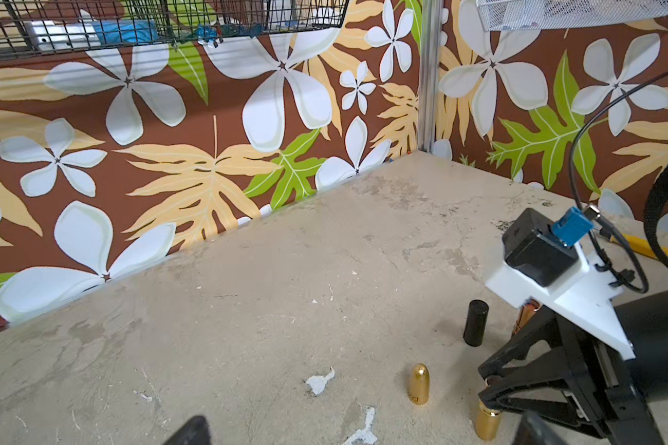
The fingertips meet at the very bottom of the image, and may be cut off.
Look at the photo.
| fingers to the gold tube located at (420, 371) forward along the tool axis | 17cm |
| the gold tube located at (420, 371) side-to-side offset from the gripper axis | Right: 5cm |
